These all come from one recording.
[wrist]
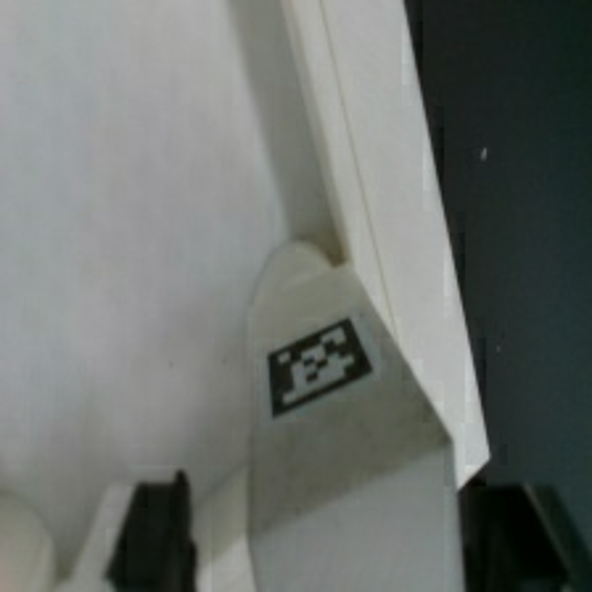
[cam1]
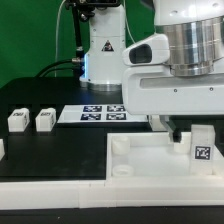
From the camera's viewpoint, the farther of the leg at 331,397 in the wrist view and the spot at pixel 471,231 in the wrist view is the spot at pixel 471,231 in the wrist view.
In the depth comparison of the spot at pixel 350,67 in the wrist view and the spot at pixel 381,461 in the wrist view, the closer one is the spot at pixel 381,461 in the wrist view.
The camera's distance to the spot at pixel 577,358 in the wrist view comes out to 6.6 in.
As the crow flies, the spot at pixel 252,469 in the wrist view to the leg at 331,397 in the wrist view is 0.7 in.
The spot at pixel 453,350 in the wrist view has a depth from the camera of 5.0 in.
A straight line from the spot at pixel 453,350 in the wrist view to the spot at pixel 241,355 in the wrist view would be 2.7 in long.
